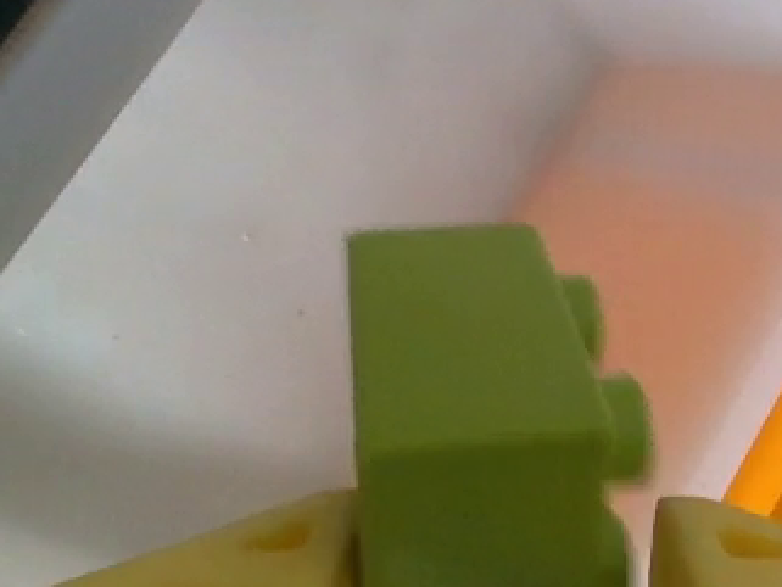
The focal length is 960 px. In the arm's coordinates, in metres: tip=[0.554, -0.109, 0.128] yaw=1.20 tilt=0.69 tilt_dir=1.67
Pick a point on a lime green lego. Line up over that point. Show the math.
Lime green lego: pixel (490, 444)
Where the gripper would land: (518, 540)
Error right in the image ≈ -0.013 m
Error up in the image ≈ 0.019 m
Image right, in the arm's axes = (cos(yaw), sin(yaw)) = (cos(1.20), sin(1.20)) = (0.362, 0.932)
Image up, in the arm's axes = (-sin(yaw), cos(yaw)) = (-0.932, 0.362)
Move = error right × image right + error up × image up = -0.013 × (0.362, 0.932) + 0.019 × (-0.932, 0.362) = (-0.022, -0.005) m
New position = tip + move = (0.554, -0.109) + (-0.022, -0.005) = (0.532, -0.114) m
Length of the move = √((-0.022)² + (-0.005)²) = 0.023 m
Lined up to begin with (within 0.02 m)? 0.023 ≥ 0.02, so no
